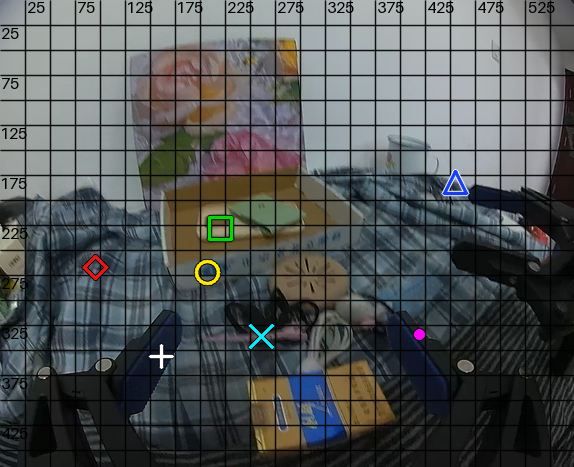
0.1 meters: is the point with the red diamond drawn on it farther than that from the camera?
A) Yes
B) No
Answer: A
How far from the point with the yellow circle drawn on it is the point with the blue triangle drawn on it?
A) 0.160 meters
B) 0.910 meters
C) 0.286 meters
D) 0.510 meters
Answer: D
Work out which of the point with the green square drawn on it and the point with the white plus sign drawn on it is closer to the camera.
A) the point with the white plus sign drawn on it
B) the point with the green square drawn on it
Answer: A
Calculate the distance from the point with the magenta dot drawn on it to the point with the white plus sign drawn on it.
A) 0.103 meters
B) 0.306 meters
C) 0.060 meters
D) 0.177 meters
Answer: A
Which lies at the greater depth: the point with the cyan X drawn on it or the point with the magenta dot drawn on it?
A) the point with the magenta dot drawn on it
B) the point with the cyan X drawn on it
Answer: B
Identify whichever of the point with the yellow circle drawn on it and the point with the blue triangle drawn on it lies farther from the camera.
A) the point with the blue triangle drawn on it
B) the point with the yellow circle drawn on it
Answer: A
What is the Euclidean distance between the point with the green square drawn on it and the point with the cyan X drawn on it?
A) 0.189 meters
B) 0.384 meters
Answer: A
